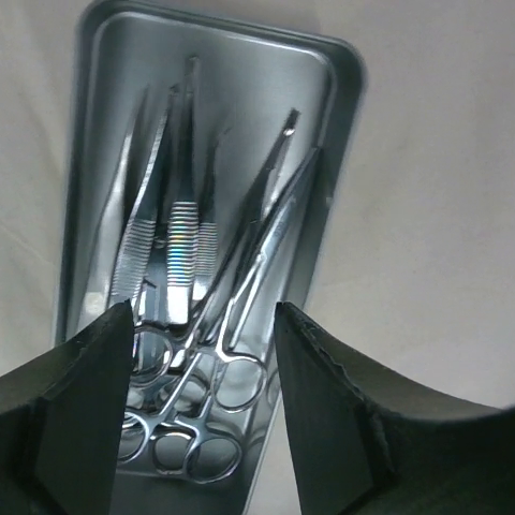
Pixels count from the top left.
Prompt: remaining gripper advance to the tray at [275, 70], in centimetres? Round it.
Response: 7 centimetres

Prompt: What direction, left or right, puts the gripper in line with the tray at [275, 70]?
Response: right

